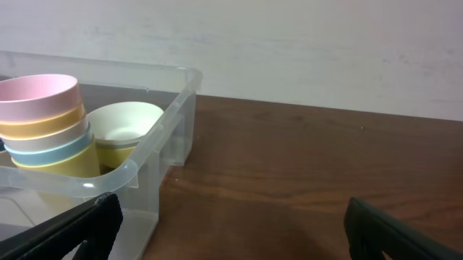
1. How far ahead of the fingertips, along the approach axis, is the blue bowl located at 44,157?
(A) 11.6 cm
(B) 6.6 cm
A
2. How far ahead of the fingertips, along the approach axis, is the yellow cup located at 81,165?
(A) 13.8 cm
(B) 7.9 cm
A
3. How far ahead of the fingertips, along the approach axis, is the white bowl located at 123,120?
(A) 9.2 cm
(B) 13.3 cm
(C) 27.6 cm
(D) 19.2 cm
C
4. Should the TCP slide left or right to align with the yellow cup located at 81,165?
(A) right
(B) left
B
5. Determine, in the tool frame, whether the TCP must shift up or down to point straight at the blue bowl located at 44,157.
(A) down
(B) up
A
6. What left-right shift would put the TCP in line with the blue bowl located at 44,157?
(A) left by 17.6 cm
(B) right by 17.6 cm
A
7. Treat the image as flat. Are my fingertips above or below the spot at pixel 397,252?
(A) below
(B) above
B
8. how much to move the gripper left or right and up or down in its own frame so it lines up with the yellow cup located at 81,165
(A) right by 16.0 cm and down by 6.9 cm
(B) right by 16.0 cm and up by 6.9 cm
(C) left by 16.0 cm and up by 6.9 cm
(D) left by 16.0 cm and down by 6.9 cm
D
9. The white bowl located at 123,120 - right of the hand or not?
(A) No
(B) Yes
A
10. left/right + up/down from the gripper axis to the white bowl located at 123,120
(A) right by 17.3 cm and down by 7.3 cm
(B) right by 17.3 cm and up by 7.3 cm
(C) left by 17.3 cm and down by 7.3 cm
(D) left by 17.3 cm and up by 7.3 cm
C
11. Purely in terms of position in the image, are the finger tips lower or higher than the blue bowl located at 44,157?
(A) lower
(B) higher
A
